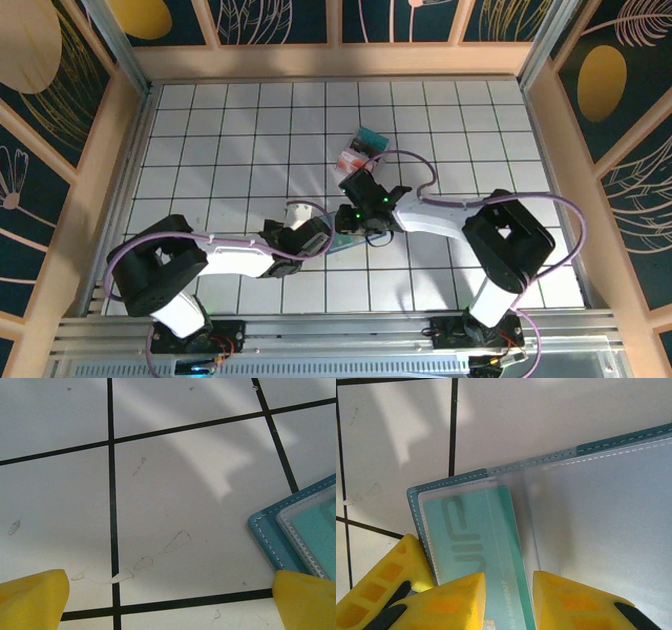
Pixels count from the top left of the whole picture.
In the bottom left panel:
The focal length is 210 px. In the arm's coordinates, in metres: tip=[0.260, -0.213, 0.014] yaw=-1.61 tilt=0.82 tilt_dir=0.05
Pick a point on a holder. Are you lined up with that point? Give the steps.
Holder: pixel (268, 535)
Spot straight below the gripper: (172, 580)
Offset right in the picture ≈ 0.046 m
Offset up in the picture ≈ 0.020 m
Picture right, in the arm's axes = (cos(yaw), sin(yaw)) = (cos(-1.61), sin(-1.61)) = (-0.039, -0.999)
Picture up, in the arm's axes = (-sin(yaw), cos(yaw)) = (0.999, -0.039)
Move = offset right * picture right + offset up * picture up = 0.046 * (-0.039, -0.999) + 0.020 * (0.999, -0.039) = (0.018, -0.047) m
Target = tip + move = (0.260, -0.213) + (0.018, -0.047) = (0.278, -0.260) m
Length of the move = sqrt(0.018^2 + (-0.047)^2) = 0.050 m
Lined up (within 0.02 m)? 0.050 >= 0.02, so no
